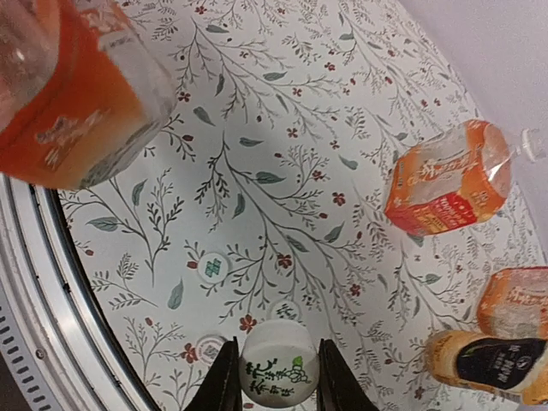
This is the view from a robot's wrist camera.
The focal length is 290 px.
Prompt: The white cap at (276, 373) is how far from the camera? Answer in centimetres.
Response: 7.4

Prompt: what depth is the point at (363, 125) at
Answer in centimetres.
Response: 36.7

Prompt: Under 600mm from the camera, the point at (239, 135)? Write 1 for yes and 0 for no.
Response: 1

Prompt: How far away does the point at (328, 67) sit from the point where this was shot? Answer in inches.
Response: 14.9

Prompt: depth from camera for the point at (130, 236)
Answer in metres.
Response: 0.254

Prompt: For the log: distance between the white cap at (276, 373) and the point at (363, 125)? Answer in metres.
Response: 0.350

